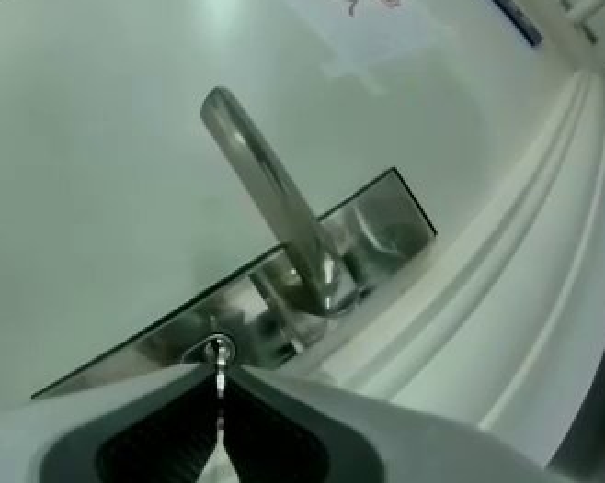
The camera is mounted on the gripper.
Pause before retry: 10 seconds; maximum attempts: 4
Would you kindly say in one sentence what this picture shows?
A gripper is close to a metal plate with a lever handle and a round keyhole on a pale door, with a sheet of paper at the top.
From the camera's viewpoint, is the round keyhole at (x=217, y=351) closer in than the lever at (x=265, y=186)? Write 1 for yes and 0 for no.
0
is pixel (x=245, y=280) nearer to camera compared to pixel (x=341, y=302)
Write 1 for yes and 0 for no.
0
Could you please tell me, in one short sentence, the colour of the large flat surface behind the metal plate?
It is a pale, slightly greenish white.
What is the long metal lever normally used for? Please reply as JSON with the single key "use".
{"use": "opening and closing a door"}
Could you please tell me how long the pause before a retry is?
10 seconds
